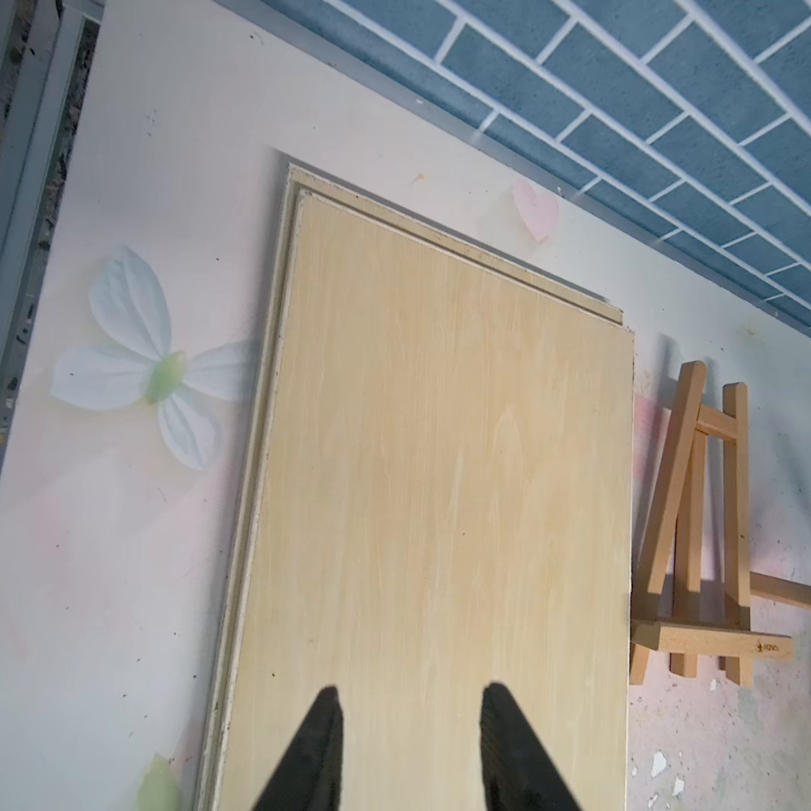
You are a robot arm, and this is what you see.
How far left or right should I steer the arm to line up with the board seen at (439, 490)? Give it in cm.
1.8 cm right.

gripper has to go right for the easel seen at (691, 548)?
Yes.

What advance is still needed to bring the fingertips level with the board seen at (439, 490)? Give it in cm.
19.6 cm.

Let me know the depth of the easel seen at (691, 548). Give it in cm.
43.1 cm.

